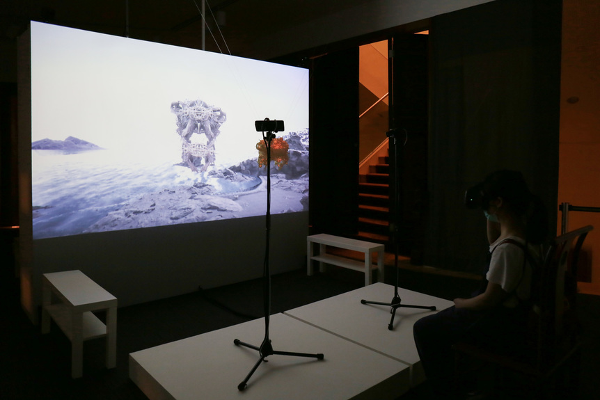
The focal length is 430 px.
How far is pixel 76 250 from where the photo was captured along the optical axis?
3.17m

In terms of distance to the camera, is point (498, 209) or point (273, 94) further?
point (273, 94)

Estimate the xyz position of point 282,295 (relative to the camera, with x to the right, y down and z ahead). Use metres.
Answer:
(-0.16, 0.84, 3.83)

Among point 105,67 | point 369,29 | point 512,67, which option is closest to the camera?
point 105,67

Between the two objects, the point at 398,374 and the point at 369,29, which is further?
the point at 369,29

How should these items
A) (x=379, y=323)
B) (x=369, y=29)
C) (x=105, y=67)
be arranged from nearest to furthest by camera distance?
(x=379, y=323)
(x=105, y=67)
(x=369, y=29)

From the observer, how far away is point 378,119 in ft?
23.4

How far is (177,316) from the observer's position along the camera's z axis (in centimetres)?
326

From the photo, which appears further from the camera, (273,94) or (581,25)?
(273,94)

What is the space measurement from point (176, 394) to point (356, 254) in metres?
3.76

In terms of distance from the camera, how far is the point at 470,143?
4258mm

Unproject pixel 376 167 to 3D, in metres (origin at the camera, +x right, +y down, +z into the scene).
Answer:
(1.19, -0.51, 6.77)

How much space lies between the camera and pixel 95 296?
8.21 feet

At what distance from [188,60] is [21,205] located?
1710mm

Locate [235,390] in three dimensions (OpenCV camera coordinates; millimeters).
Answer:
(-273, 809, 1844)

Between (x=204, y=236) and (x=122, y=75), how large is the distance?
58.1 inches

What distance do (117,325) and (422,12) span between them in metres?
4.02

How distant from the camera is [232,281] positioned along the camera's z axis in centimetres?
411

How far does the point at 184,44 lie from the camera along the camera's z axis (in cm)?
676

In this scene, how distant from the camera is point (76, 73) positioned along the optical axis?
306cm

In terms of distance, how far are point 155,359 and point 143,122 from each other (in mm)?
1977

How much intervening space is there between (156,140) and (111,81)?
0.54 m

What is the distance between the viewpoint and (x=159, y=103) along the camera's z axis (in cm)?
351
